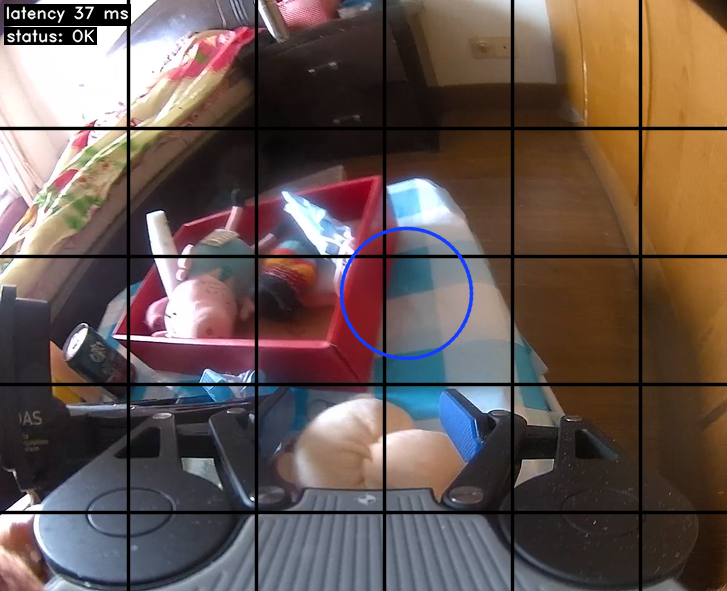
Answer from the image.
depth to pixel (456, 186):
81.0 centimetres
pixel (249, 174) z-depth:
95.5 centimetres
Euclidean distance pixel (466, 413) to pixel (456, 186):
82.2 centimetres
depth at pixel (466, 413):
10.4 centimetres
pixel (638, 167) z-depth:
40.2 centimetres
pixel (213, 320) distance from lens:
26.0 centimetres
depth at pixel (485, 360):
23.6 centimetres
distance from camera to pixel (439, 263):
30.1 centimetres
